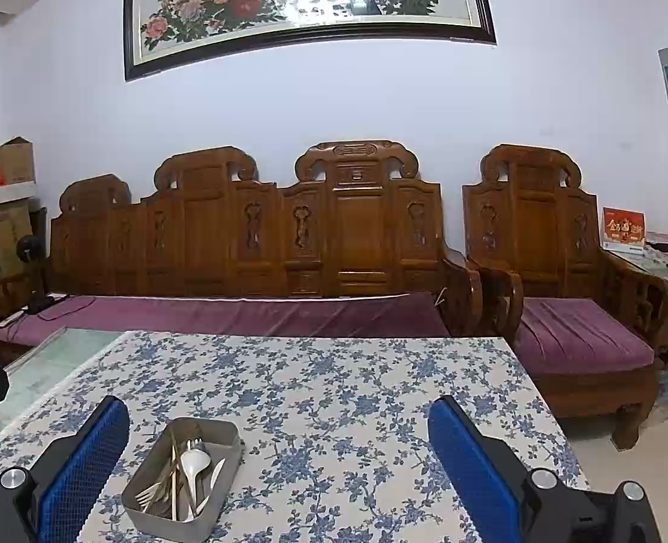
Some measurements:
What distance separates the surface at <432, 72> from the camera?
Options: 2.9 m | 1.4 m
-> 1.4 m
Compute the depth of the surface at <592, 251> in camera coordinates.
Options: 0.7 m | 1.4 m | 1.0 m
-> 1.4 m
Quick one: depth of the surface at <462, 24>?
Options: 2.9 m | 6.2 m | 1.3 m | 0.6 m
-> 1.3 m
